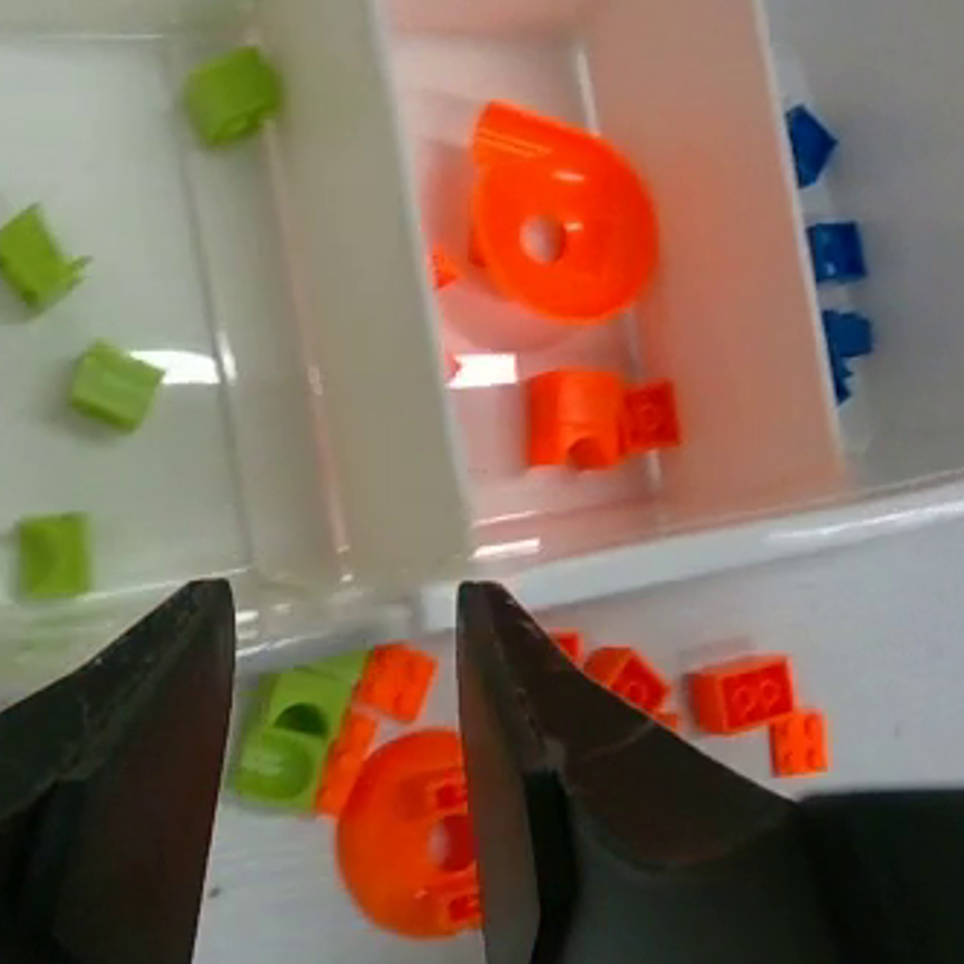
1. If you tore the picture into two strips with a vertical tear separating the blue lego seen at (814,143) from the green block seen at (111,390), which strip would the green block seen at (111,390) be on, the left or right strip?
left
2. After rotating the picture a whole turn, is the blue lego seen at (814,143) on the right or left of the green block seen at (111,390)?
right
